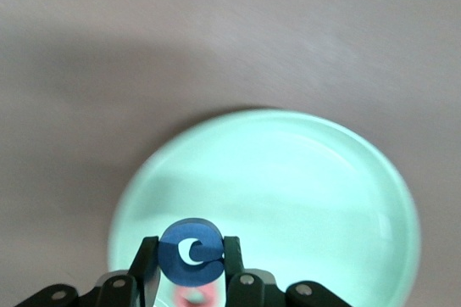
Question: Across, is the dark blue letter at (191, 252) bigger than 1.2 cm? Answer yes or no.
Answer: Yes.

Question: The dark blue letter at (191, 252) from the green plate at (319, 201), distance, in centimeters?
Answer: Around 11.7 cm.

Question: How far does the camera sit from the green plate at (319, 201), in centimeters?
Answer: I'd say 22.6 cm.

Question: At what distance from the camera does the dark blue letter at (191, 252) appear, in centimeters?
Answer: I'd estimate 14.5 cm.

